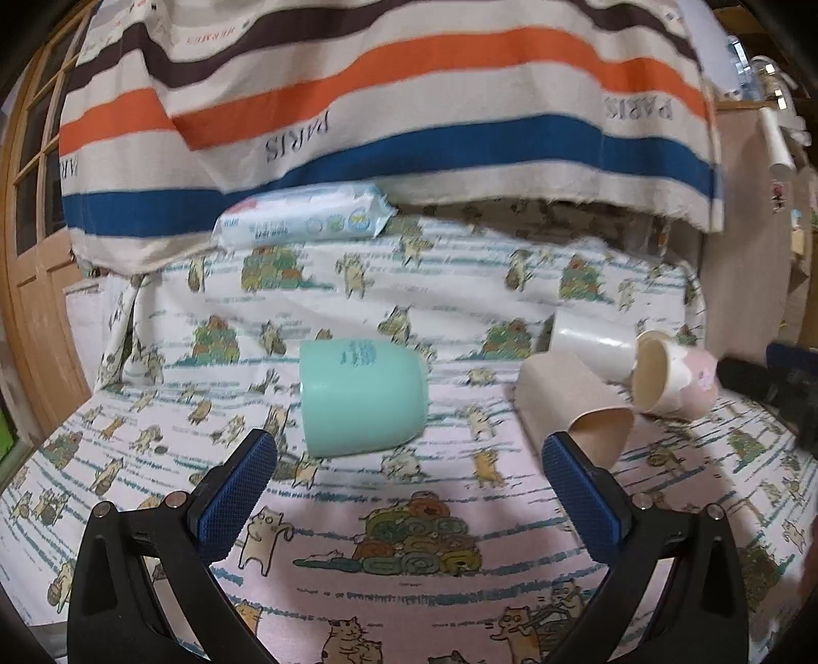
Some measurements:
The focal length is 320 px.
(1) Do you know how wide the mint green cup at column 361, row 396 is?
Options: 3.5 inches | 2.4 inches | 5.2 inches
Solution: 3.5 inches
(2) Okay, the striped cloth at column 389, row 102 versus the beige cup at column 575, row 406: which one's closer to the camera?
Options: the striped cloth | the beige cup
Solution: the beige cup
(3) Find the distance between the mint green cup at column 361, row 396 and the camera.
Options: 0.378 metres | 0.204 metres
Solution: 0.204 metres
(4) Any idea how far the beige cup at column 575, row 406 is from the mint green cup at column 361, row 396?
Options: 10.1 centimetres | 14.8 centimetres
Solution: 14.8 centimetres
